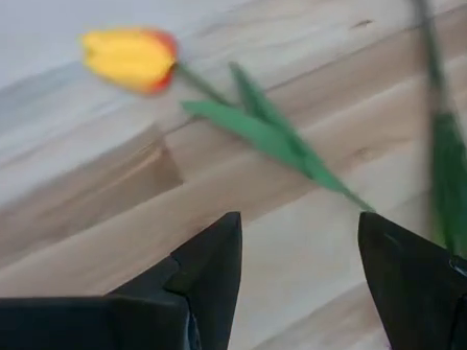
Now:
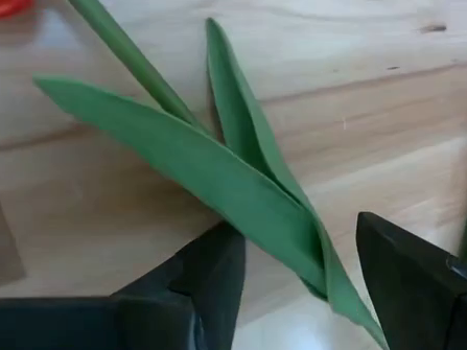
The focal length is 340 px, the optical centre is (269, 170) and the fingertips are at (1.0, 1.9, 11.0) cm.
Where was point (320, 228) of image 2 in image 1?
[301, 141]
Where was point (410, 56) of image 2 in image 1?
[349, 45]
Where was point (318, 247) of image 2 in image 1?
[299, 151]
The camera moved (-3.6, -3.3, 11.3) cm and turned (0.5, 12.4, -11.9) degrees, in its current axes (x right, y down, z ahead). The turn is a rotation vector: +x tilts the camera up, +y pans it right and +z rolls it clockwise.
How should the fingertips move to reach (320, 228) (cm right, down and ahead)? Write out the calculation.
In image 1: (301, 141)
Lens distortion: small
Without the rotation = (301, 141) rotated by (-0.5, -12.4, 11.9) degrees = (233, 144)
Disparity in x = 233 - 320 = -87 px
Pixels from centre = 233 - 269 = -36 px
Depth = (focal length * move right - pixels from centre * move ahead) / disparity = (340 * (-3.6) - (-36) * 11.3) / (-87) = (-1224 - (-406.8)) / (-87) = -817.2 / (-87) = 9.4 cm
Right of the camera = (x - centre x) * depth / focal length = (320 - 269) * 9.4 / 340 = 1.4 cm
Down from the camera = (y - centre y) * depth / focal length = (228 - 170) * 9.4 / 340 = 1.6 cm
From the fingertips = (right, down, depth) - fingertips = (1.4, 1.6, 9.4) - (1.0, 1.9, 11.0) = (0.4, -0.3, -1.6) cm
If I closed now, would that point be between the fingertips? yes
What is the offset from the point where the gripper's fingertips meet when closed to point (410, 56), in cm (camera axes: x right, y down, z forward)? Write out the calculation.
In image 1: (349, 45)
Lens distortion: small
Without the rotation = (349, 45) rotated by (-0.5, -12.4, 11.9) degrees = (297, 64)
Disparity in x = 297 - 410 = -113 px
Pixels from centre = 297 - 269 = 28 px
Depth = (focal length * move right - pixels from centre * move ahead) / disparity = (340 * (-3.6) - 28 * 11.3) / (-113) = (-1224 - 316.4) / (-113) = -1540.4 / (-113) = 13.6 cm
Right of the camera = (x - centre x) * depth / focal length = (410 - 269) * 13.6 / 340 = 5.6 cm
Down from the camera = (y - centre y) * depth / focal length = (56 - 170) * 13.6 / 340 = -4.6 cm
From the fingertips = (right, down, depth) - fingertips = (5.6, -4.6, 13.6) - (1.0, 1.9, 11.0) = (4.6, -6.5, 2.6) cm
If I closed now, would that point be between the fingertips? no
